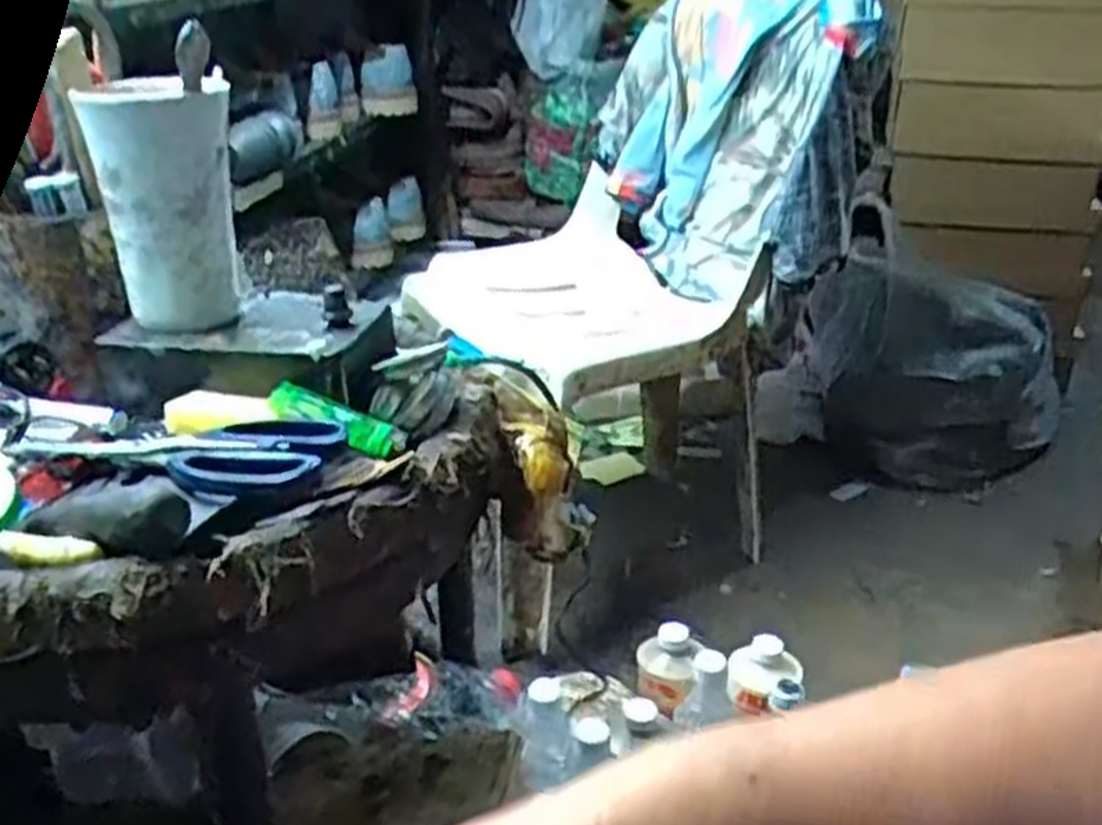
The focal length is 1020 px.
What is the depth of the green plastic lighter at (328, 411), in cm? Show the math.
Endpoints: (269, 393), (401, 448)
Physical size ≈ 7.9 cm
Size in pixels = √((401 − 269)² + (448 − 393)²) = 143 px
Distance from the camera = focal length × physical size / size in pixels = 1020 × 7.9 / 143 = 56.3 cm
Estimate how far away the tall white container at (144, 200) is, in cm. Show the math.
Endpoints: (147, 77), (173, 331)
Physical size ≈ 15.2 cm
Size in pixels = √((173 − 147)² + (331 − 77)²) = 255 px
Distance from the camera = focal length × physical size / size in pixels = 1020 × 15.2 / 255 = 60.8 cm
